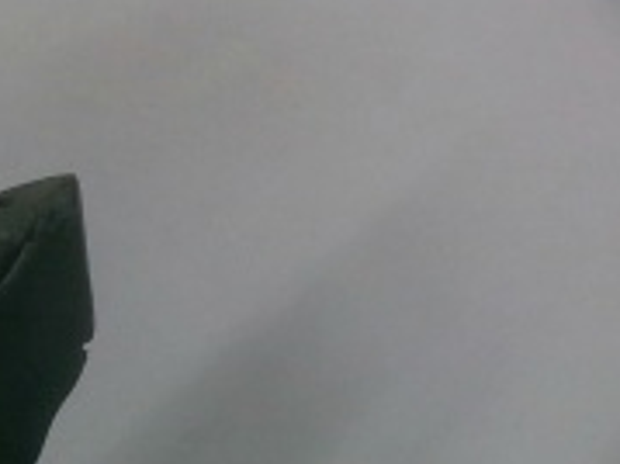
- farther from camera: point (573, 268) or point (310, 448)? Answer in a sentence.
- Of the two, point (573, 268) and point (310, 448), the farther is point (573, 268).
- Can you see whether point (64, 140) or point (594, 8) is farther from the camera? Answer in a sentence.
- Ranking point (64, 140) and point (594, 8) by depth, the farther comes out as point (594, 8).
- Measure how far point (25, 157) and point (573, 268) are from each other. Give it in centimetres. Answer in a sentence.
- Going straight from point (25, 157) to point (573, 268) covers 12.1 cm.
- Distance of point (448, 74) from the lens? Give it in centimetres. Answer in a sentence.
- The camera sees point (448, 74) at a depth of 18.4 cm.
- Is the gap between the camera and point (25, 157) smaller than 9.7 cm?
- nope
- Between point (382, 192) and point (64, 140), how far is it? Give it in centimetres. Answer in a sentence.
- The real-world distance between point (64, 140) and point (382, 192) is approximately 7.2 cm.
- depth of point (382, 192)
Give it in centimetres. Answer in a sentence.
- Point (382, 192) has a depth from the camera of 16.7 cm.
- what is distance between point (310, 448) and point (594, 8)
Give it in centimetres. Answer in a sentence.
- Point (310, 448) and point (594, 8) sit about 14.1 cm from each other.
